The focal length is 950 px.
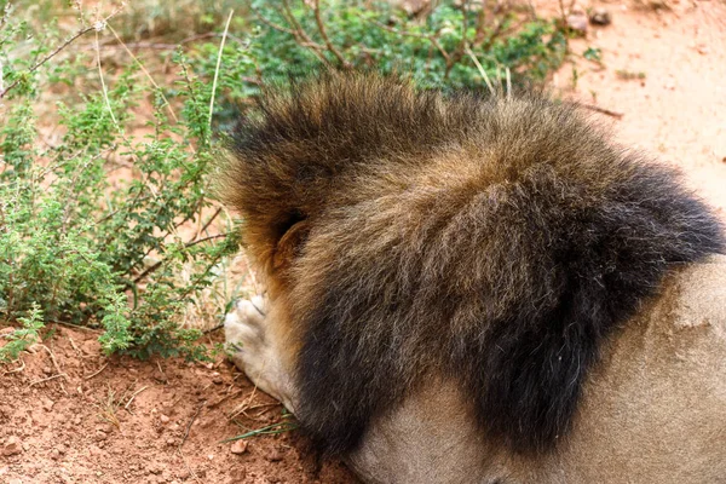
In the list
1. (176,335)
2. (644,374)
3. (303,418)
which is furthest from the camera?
(176,335)

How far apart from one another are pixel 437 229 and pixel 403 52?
348cm

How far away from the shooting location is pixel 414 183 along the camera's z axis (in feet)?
10.4

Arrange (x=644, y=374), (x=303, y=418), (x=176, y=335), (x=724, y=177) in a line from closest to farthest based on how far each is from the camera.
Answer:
(x=644, y=374) < (x=303, y=418) < (x=176, y=335) < (x=724, y=177)

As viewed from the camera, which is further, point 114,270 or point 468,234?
point 114,270

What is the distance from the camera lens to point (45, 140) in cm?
591

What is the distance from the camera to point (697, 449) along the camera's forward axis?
9.14 feet

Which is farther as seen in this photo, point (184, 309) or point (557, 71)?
point (557, 71)

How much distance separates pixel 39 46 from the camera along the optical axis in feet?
14.4

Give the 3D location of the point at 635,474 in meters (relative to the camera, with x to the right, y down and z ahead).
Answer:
(0.82, 0.70, 2.86)

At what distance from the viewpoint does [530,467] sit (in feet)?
10.0

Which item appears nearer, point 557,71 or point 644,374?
point 644,374

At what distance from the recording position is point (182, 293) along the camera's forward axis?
394 centimetres

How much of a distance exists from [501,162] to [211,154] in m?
1.38

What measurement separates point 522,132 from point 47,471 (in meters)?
1.95

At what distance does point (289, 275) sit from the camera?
11.2 ft

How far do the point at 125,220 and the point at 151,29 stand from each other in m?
3.55

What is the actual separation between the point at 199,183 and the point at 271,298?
778 millimetres

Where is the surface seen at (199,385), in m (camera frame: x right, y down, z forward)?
(-0.69, 0.60, 3.98)

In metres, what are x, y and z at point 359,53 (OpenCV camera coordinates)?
(-0.02, -1.25, 6.32)

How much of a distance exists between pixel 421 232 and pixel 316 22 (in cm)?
352

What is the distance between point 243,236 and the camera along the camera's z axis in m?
3.51

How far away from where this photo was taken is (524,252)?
9.78 ft
